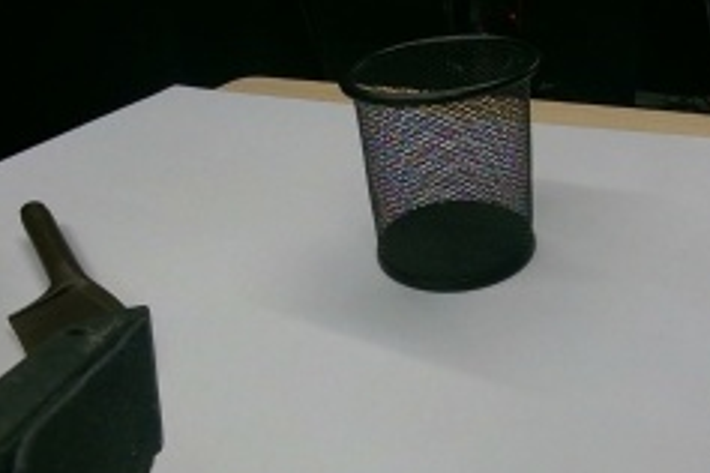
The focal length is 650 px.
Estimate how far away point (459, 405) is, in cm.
25.4
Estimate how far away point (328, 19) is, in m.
1.63
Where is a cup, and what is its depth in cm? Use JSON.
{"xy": [417, 133], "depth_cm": 27.1}
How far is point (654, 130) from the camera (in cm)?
47.9
